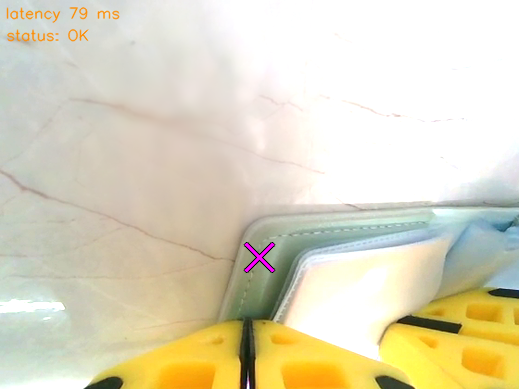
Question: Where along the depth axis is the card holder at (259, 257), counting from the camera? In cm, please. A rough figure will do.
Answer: About 8 cm.

